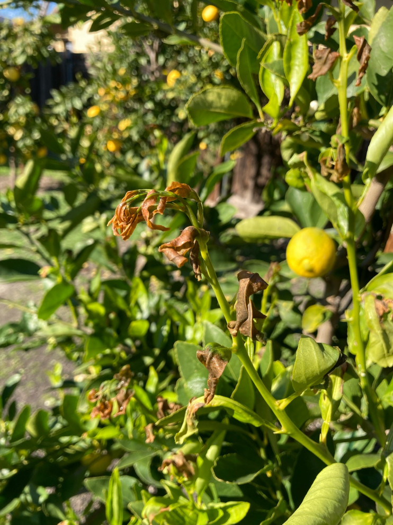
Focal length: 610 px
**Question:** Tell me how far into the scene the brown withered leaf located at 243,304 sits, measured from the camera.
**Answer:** It's 0.486 m away.

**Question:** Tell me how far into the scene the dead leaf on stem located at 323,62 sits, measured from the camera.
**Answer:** It's 0.658 m away.

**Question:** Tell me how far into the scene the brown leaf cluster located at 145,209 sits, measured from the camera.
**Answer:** It's 0.465 m away.

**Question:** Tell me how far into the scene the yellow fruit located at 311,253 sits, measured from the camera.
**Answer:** It's 0.765 m away.

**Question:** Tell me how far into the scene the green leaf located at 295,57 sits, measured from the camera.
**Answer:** It's 0.653 m away.

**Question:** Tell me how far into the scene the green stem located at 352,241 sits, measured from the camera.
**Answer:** It's 0.675 m away.

